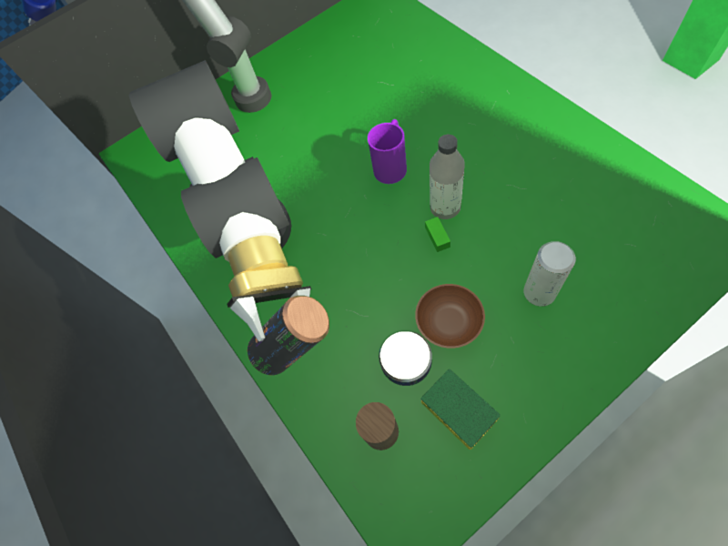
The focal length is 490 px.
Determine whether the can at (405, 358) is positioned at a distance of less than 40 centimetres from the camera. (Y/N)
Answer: N.
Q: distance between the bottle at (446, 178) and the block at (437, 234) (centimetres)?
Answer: 11.3 centimetres.
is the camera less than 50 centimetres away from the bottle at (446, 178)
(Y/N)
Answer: N.
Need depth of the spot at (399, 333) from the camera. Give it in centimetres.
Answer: 79.5 centimetres.
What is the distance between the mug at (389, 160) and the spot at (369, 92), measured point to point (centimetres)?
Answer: 26.9 centimetres.
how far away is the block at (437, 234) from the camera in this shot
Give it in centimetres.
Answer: 88.2 centimetres.
